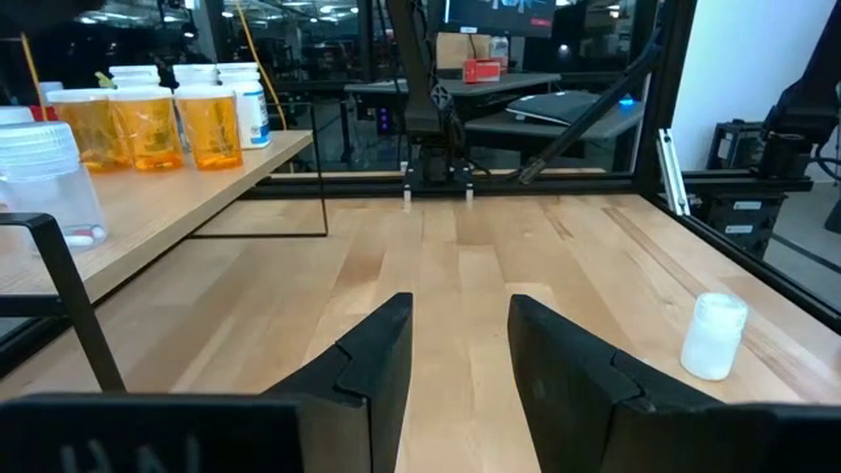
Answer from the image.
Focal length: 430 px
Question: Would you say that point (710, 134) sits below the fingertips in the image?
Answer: no

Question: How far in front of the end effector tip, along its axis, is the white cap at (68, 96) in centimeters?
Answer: about 26.3 centimetres

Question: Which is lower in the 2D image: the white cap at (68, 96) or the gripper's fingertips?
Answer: the gripper's fingertips

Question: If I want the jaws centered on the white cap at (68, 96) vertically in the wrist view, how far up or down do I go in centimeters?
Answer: 4.9 centimetres up

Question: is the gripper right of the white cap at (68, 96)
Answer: yes

